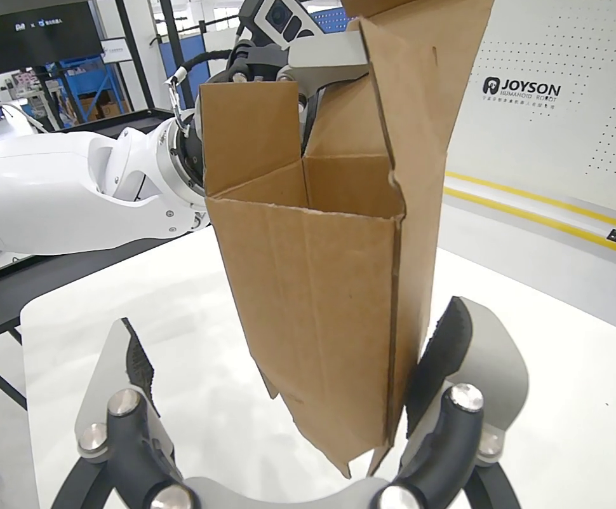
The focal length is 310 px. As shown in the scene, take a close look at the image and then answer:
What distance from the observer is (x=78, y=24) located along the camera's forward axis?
2694 mm

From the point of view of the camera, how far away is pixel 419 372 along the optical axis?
9.9cm

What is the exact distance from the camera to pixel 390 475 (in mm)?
245

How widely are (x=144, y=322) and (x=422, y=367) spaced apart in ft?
1.301

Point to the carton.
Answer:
[333,224]

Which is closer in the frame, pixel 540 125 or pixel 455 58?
pixel 455 58

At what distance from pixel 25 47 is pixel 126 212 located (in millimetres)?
3646

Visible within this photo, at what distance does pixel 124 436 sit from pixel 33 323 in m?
0.475

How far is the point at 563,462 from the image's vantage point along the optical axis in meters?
0.242

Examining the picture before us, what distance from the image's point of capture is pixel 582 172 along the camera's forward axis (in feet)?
5.398

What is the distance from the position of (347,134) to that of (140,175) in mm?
190

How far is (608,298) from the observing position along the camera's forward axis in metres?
1.393

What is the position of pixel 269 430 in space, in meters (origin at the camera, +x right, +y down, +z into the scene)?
(-0.038, 0.170, 0.278)

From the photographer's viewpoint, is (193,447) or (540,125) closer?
(193,447)

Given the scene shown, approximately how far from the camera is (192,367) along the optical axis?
33.8cm

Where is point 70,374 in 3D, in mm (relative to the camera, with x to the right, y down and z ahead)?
(-275, 139, 329)

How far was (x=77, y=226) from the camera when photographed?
0.253 meters

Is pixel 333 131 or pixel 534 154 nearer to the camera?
pixel 333 131
